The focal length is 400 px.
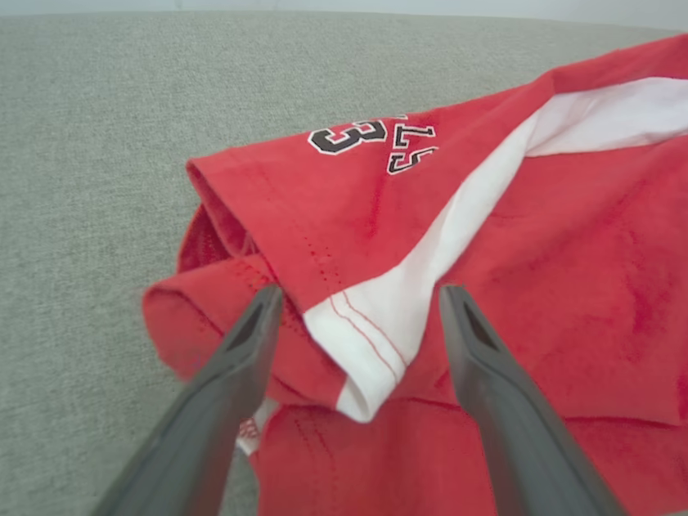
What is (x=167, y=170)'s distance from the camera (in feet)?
0.535

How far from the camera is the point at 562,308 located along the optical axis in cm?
13.4

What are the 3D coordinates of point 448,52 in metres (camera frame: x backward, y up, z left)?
(-0.270, 0.140, -0.071)

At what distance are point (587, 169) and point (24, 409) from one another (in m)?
0.214

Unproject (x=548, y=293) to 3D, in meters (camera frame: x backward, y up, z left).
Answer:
(-0.135, -0.012, -0.070)

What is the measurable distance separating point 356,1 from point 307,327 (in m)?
0.491

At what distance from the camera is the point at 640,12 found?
2.016ft

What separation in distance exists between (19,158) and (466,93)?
8.77 inches

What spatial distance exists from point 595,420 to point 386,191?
0.334 ft

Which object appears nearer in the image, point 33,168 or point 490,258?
point 490,258

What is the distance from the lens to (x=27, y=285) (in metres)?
0.129

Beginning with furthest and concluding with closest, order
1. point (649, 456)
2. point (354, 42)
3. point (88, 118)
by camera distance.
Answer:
1. point (354, 42)
2. point (88, 118)
3. point (649, 456)

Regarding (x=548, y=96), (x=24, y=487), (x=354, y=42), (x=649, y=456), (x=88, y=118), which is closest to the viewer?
(x=24, y=487)

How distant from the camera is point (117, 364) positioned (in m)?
0.120

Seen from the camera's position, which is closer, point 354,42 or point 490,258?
point 490,258

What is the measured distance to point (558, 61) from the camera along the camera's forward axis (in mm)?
293

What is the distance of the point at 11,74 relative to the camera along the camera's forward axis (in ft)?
0.618

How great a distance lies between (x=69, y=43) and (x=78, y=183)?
0.112 m

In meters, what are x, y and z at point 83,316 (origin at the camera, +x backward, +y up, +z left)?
(-0.126, -0.018, 0.081)

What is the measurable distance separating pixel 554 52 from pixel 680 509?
0.308 m

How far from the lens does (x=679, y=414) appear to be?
0.419ft

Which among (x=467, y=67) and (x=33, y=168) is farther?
(x=467, y=67)

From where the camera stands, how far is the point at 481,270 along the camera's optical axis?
125 mm
